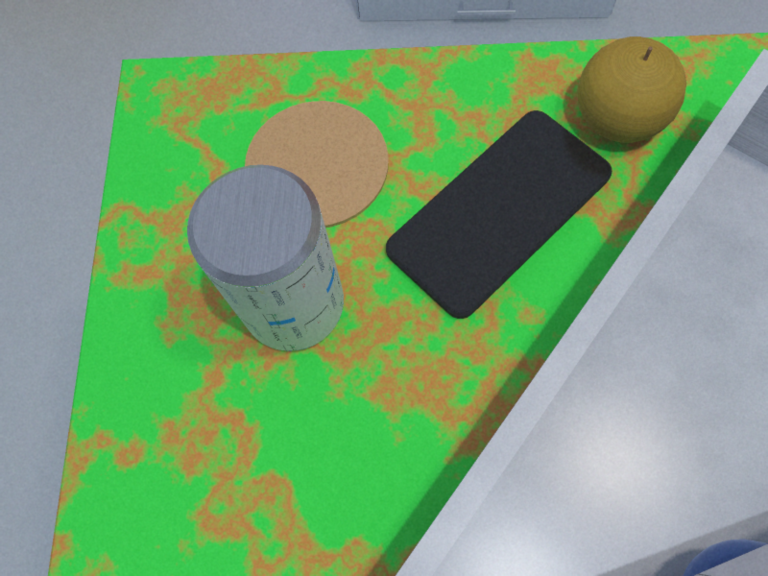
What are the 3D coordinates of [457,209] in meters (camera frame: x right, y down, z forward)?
(0.049, -0.052, 0.458)

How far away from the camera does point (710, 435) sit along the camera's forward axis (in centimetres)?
40.4

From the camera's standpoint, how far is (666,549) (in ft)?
1.259

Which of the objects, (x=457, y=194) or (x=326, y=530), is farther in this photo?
(x=457, y=194)

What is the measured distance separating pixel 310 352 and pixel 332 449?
62 millimetres

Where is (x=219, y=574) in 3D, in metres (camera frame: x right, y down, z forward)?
(-0.093, 0.163, 0.392)

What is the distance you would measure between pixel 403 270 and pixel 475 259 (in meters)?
0.047

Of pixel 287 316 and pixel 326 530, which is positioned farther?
pixel 326 530

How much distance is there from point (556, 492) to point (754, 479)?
0.113 m

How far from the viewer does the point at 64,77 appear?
5.526ft

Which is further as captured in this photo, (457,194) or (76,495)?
(457,194)

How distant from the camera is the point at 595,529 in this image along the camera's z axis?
0.389m

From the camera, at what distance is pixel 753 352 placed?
0.421m

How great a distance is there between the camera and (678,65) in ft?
1.422

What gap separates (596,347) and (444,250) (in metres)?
0.112

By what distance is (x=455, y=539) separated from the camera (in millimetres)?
323

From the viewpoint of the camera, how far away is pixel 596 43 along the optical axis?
510 millimetres
